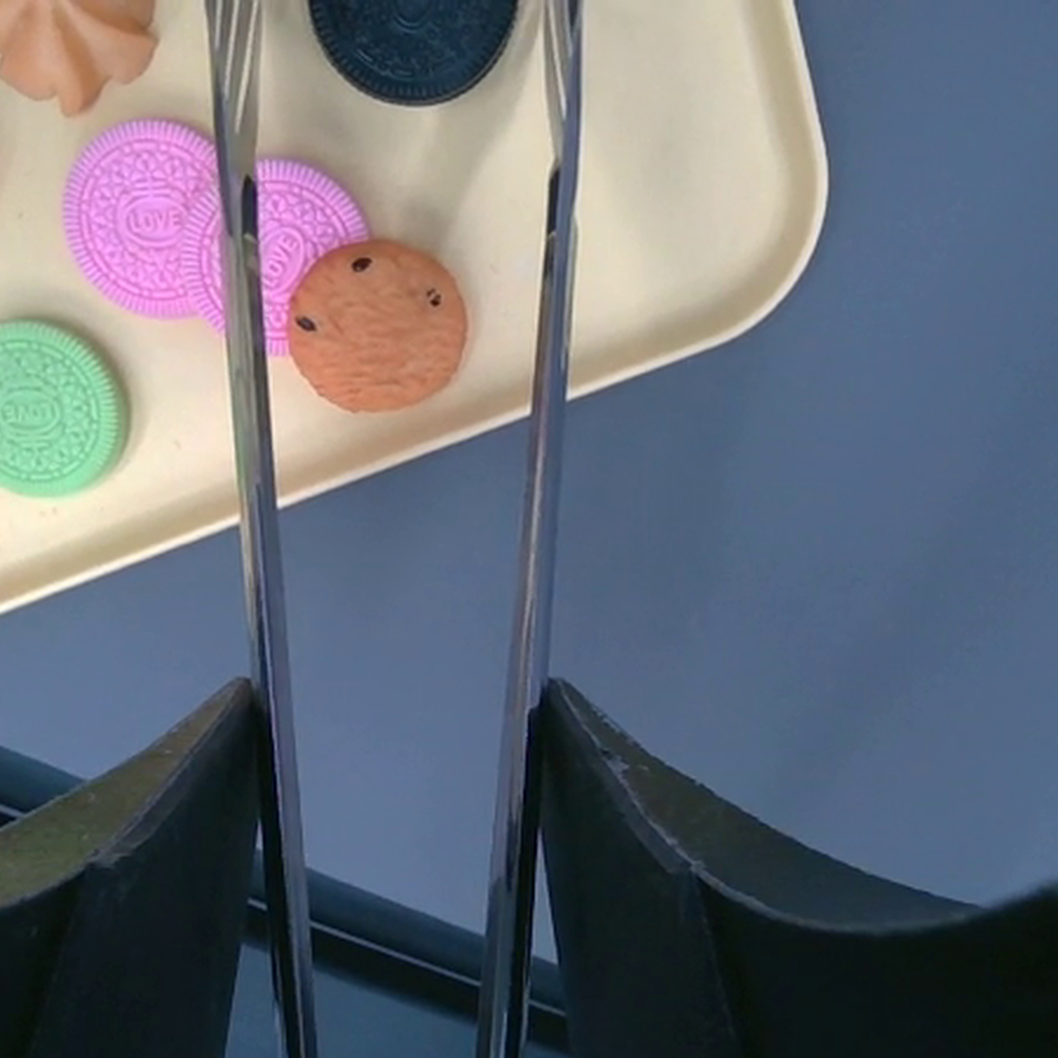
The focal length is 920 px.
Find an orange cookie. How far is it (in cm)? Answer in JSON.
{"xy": [378, 327], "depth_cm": 21.6}
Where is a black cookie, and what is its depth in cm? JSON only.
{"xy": [414, 52], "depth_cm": 19.9}
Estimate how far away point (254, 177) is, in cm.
21.2
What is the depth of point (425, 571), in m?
0.253
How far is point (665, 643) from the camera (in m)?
0.260
